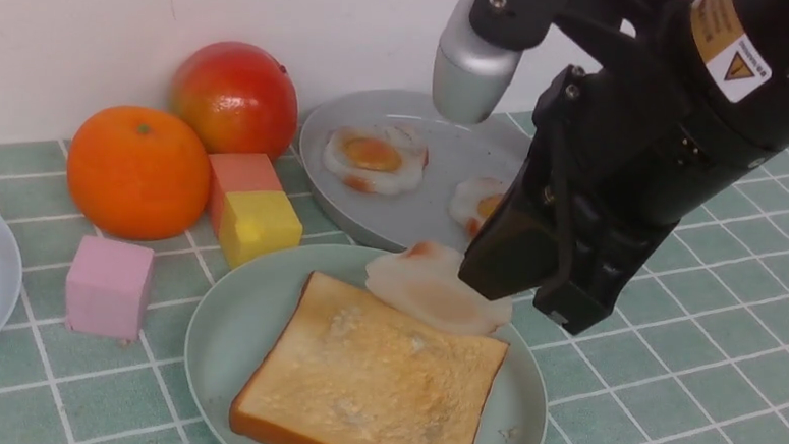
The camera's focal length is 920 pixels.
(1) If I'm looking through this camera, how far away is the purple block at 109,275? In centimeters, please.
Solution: 45.7 centimeters
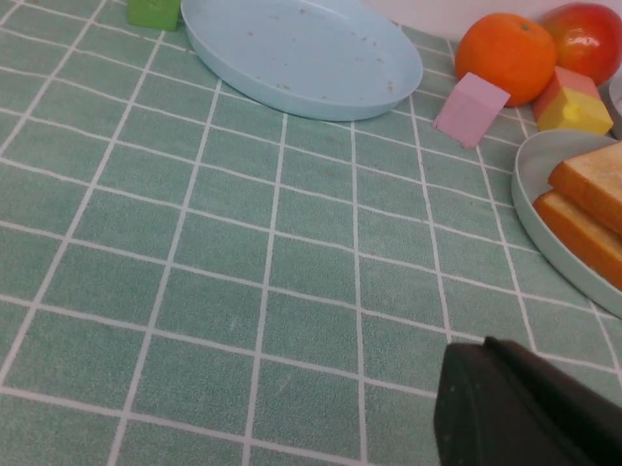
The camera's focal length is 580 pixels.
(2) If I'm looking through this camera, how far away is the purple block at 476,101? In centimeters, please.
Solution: 40.9 centimeters
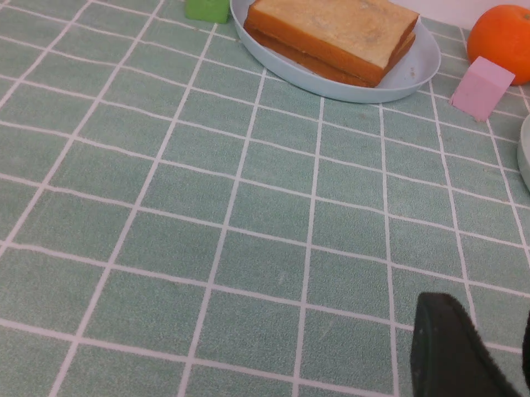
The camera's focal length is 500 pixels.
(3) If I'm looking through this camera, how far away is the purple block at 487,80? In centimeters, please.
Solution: 41.0 centimeters
